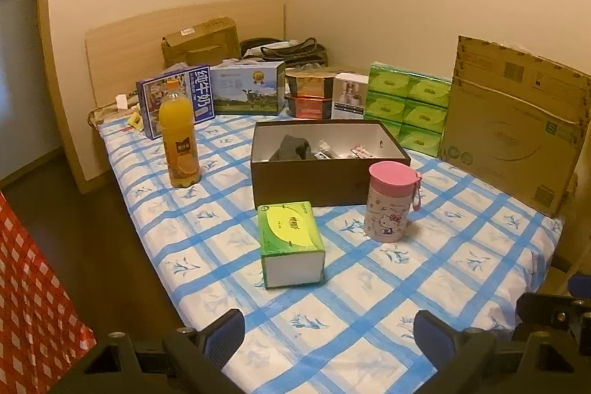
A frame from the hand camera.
<question>If a robot sorting these two by position mixed up its rule and ordered them left-to-right instead of right-to-left, which comes first, the pink-lidded cup or the orange juice bottle near (x=180, y=138)?</question>
<answer>the orange juice bottle</answer>
<question>Which is nearer to bumping into the bottom border of the picture: the pink-lidded cup or the orange juice bottle near (x=180, y=138)?</question>
<answer>the pink-lidded cup</answer>
<question>If the arm must stay on the far side of the pink-lidded cup from the green tissue pack, which side of the pink-lidded cup should it be on, right or left?</question>
<answer>right</answer>
<question>To set a block down between the green tissue pack and the orange juice bottle near (x=180, y=138) in the image, which side of the green tissue pack should it go on, left or right?</question>
<answer>left</answer>
<question>Drag the big cardboard box near (x=515, y=122) horizontally toward the nearest side edge of the frame. Which of its sides is at the back, left or right?</question>
<answer>left</answer>
